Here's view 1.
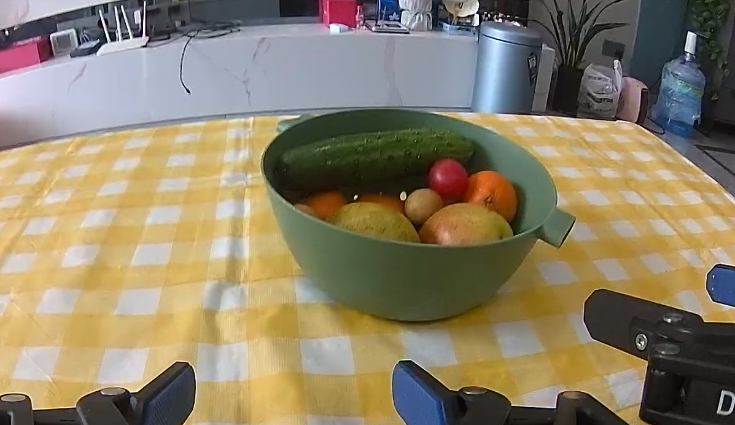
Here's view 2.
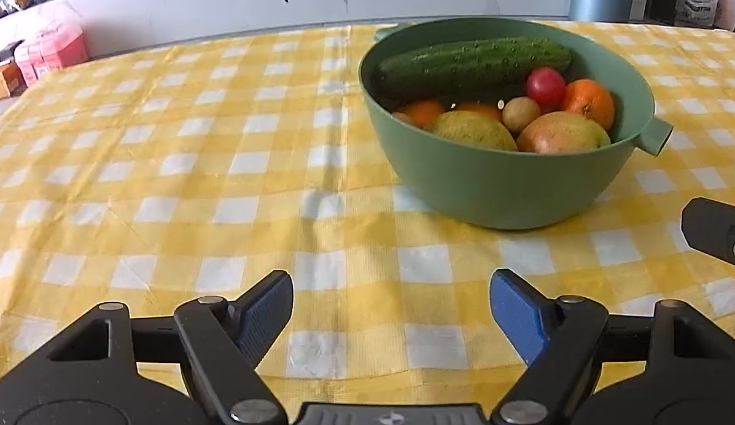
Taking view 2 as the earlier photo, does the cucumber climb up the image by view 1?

No

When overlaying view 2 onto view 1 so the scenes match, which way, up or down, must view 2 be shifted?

Down

